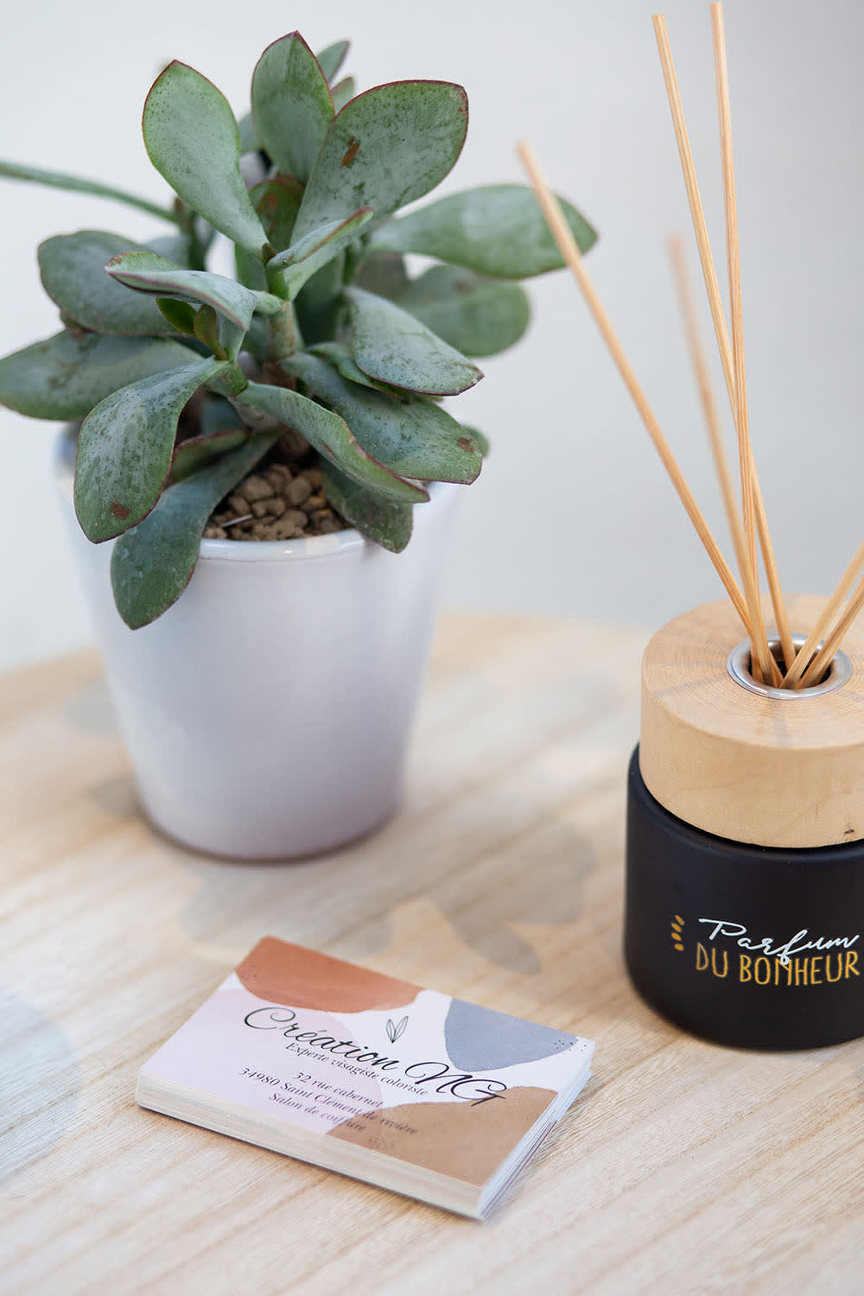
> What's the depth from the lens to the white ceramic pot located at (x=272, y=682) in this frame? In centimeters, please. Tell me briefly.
Approximately 51.0 cm.
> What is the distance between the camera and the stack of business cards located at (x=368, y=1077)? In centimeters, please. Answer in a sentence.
The camera is 46.8 cm from the stack of business cards located at (x=368, y=1077).
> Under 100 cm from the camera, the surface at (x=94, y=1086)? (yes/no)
Yes.
